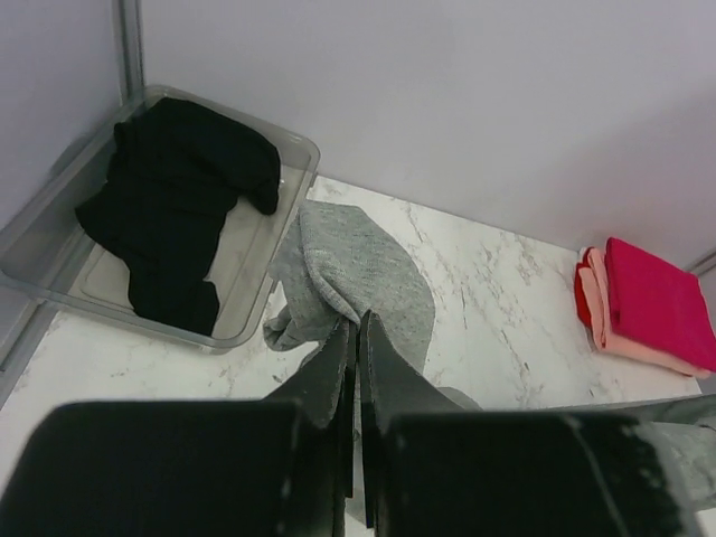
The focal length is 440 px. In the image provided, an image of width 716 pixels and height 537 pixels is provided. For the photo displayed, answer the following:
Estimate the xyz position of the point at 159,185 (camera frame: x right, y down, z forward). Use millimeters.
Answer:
(-310, -129, 659)

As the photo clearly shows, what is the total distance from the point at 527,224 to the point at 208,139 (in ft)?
2.107

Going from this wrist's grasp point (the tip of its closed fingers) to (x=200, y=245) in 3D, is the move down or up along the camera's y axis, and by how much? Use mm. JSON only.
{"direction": "up", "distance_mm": 55}

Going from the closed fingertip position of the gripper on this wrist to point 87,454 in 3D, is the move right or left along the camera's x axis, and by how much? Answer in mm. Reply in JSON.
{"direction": "left", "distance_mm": 18}

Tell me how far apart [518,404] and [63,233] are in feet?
2.326

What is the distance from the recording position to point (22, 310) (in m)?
0.539

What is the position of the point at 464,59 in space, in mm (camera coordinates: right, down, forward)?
(152, -318, 657)

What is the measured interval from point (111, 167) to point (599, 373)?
2.888 ft

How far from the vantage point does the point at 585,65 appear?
2.136 feet

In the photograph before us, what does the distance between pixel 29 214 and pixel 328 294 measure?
54.6cm

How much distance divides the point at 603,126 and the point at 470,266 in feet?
1.070

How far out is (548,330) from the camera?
0.806 metres

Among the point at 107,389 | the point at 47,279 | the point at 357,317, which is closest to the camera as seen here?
the point at 357,317

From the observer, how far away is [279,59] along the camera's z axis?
26.58 inches

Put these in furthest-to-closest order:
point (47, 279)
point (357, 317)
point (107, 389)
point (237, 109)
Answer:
point (237, 109) → point (47, 279) → point (107, 389) → point (357, 317)

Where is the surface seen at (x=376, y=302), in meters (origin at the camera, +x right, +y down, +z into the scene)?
(0.004, 0.011, 0.152)

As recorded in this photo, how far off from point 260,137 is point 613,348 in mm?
720

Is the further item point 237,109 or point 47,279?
point 237,109

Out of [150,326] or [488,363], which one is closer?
[150,326]

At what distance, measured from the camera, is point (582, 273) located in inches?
34.67

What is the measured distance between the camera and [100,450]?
0.032m

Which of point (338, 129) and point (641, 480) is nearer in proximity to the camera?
point (641, 480)

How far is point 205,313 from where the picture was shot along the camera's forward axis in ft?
1.935

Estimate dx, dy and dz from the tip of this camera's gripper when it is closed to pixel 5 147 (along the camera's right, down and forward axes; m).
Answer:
(-0.378, -0.149, 0.308)

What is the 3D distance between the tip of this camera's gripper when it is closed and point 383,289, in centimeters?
1.6

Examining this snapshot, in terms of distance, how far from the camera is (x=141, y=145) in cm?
66.1

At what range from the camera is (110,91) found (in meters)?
0.657
